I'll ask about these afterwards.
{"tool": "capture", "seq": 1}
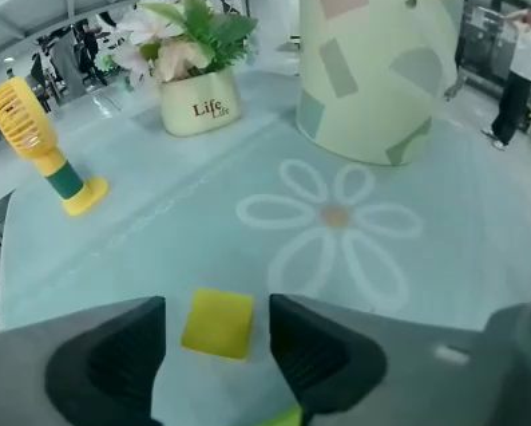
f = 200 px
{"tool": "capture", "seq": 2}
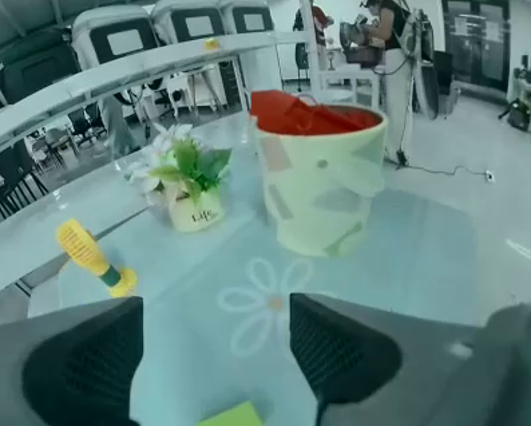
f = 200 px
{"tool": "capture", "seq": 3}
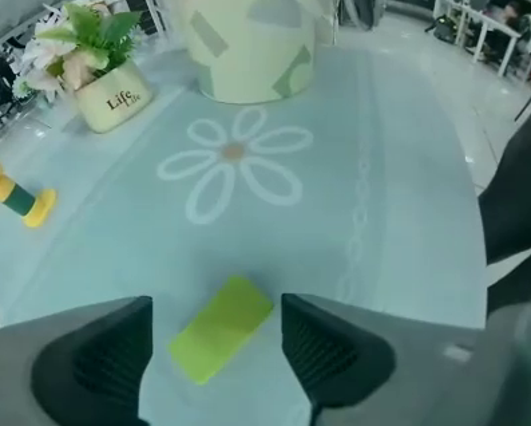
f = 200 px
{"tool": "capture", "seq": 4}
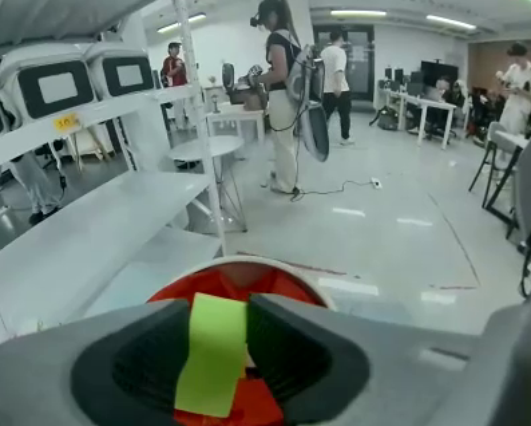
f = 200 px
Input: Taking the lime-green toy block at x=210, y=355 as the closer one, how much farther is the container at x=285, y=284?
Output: roughly 0.10 m
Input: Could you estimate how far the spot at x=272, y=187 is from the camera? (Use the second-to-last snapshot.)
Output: roughly 0.17 m
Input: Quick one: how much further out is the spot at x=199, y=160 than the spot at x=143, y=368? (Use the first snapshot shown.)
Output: roughly 0.16 m
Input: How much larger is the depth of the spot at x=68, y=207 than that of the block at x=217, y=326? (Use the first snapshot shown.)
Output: roughly 0.07 m
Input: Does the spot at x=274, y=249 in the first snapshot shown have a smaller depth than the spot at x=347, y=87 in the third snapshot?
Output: yep
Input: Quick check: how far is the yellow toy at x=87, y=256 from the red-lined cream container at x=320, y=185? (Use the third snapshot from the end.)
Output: roughly 0.32 m
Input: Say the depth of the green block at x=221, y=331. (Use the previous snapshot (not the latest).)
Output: roughly 0.10 m
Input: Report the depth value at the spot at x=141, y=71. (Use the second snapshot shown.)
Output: roughly 0.40 m
